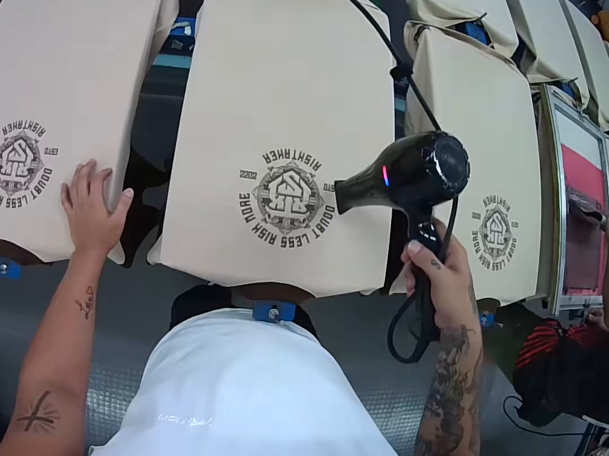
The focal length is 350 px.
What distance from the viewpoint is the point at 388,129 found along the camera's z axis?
64.4cm

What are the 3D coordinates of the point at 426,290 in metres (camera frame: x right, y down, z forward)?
(0.151, 0.075, 0.401)

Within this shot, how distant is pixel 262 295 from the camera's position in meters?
0.60

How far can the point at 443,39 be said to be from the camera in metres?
0.72

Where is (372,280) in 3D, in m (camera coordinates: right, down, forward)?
(0.131, 0.098, 0.643)

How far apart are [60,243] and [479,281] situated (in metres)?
0.86

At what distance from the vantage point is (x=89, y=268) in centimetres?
42.6

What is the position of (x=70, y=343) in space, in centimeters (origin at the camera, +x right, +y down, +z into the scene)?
(-27.9, 14.8, 33.7)

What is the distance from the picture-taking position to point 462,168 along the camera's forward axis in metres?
0.35

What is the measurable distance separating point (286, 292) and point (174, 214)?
236mm

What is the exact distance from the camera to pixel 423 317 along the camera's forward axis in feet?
1.33

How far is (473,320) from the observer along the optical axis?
354 millimetres

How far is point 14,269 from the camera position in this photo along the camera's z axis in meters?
0.46

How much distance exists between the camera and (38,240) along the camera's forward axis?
47.9cm
